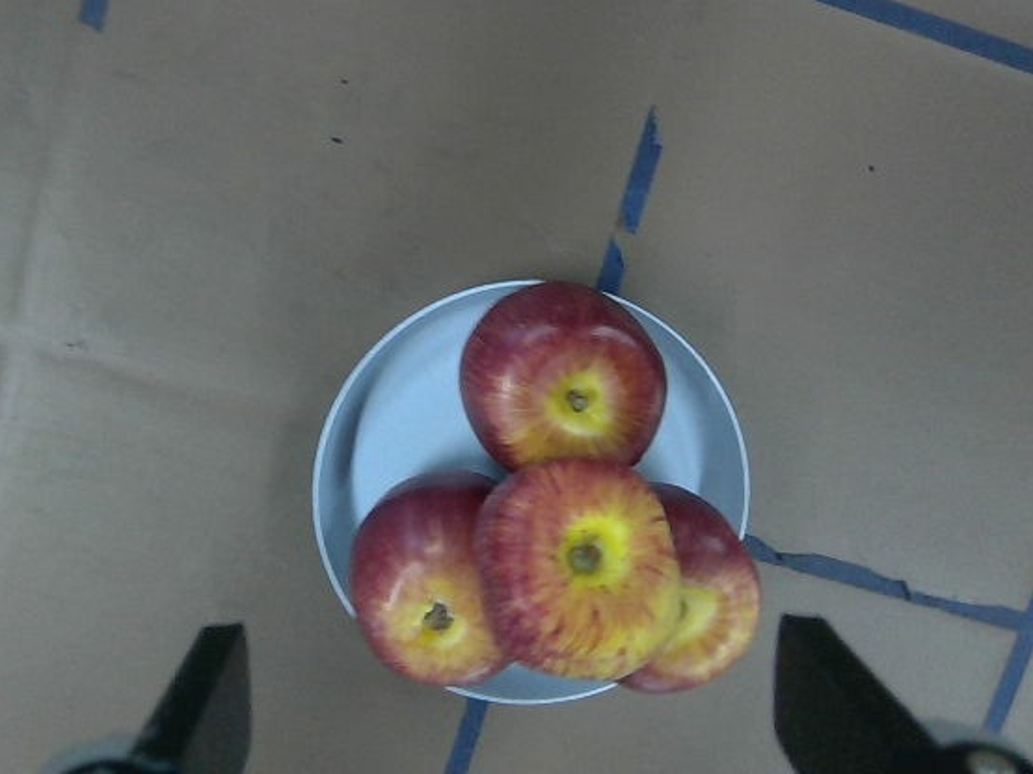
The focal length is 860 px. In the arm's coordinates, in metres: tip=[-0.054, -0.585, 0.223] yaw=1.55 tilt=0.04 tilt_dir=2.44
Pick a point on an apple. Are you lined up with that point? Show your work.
Apple: pixel (561, 369)
Spot straight below the gripper: (462, 432)
Offset right in the image ≈ 0.032 m
Offset up in the image ≈ 0.035 m
Image right, in the arm's axes = (cos(yaw), sin(yaw)) = (cos(1.55), sin(1.55)) = (0.021, 1.000)
Image up, in the arm's axes = (-sin(yaw), cos(yaw)) = (-1.000, 0.021)
Move = offset right × image right + offset up × image up = 0.032 × (0.021, 1.000) + 0.035 × (-1.000, 0.021) = (-0.034, 0.033) m
Target = tip + move = (-0.054, -0.585) + (-0.034, 0.033) = (-0.088, -0.552) m
Length of the move = √((-0.034)² + 0.033²) = 0.047 m
Lined up (within 0.02 m)? 0.047 ≥ 0.02, so no
